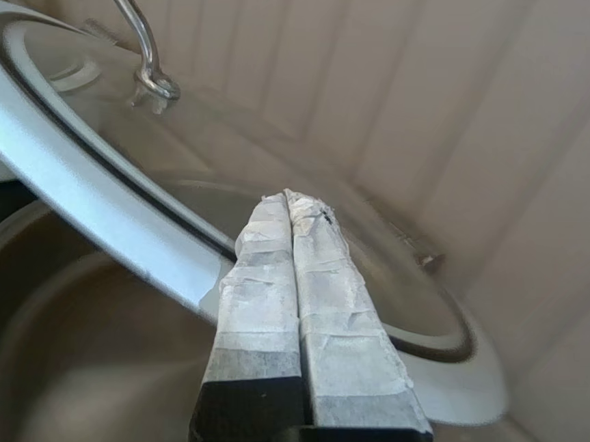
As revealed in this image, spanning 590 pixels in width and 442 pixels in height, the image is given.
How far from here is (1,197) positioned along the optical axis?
48.8 centimetres

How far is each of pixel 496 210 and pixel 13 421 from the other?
1.257ft

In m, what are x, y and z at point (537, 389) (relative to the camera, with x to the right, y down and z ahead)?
(0.196, 0.138, 0.375)

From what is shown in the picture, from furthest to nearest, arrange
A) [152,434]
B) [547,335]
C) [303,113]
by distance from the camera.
[303,113], [547,335], [152,434]

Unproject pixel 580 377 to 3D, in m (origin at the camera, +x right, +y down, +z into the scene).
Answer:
(0.213, 0.118, 0.349)

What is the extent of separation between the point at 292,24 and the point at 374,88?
123mm

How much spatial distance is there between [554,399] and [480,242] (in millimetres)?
136

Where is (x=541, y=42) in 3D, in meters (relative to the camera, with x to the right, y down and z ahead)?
(0.164, -0.120, 0.314)

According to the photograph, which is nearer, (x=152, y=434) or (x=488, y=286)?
(x=152, y=434)

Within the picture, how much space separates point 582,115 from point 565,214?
68 mm

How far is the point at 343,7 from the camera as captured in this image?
16.38 inches

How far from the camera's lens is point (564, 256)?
0.337 m

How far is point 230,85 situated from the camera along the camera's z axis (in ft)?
1.828

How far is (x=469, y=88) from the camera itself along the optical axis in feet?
1.165

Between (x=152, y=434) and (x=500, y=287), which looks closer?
(x=152, y=434)

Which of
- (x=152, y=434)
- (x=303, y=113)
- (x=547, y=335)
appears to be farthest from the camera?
(x=303, y=113)

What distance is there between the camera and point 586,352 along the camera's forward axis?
1.118 ft

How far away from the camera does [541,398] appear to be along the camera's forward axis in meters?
0.374

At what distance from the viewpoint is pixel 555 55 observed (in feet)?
1.018

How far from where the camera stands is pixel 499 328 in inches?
15.30

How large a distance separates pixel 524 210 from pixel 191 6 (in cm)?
47.2
